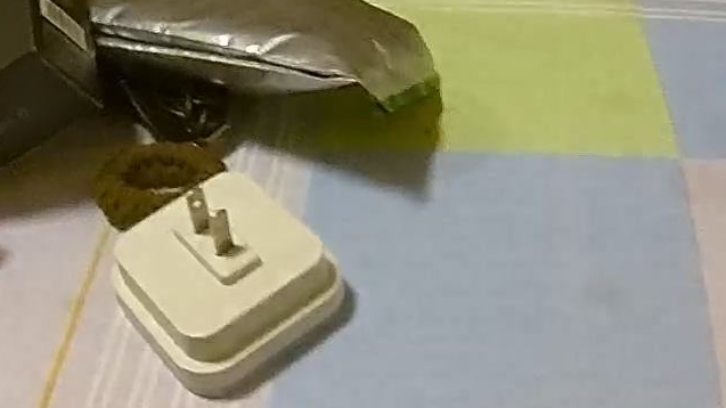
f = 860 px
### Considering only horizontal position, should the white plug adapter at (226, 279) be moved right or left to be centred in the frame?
right

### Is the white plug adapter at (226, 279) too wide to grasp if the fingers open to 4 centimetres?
yes

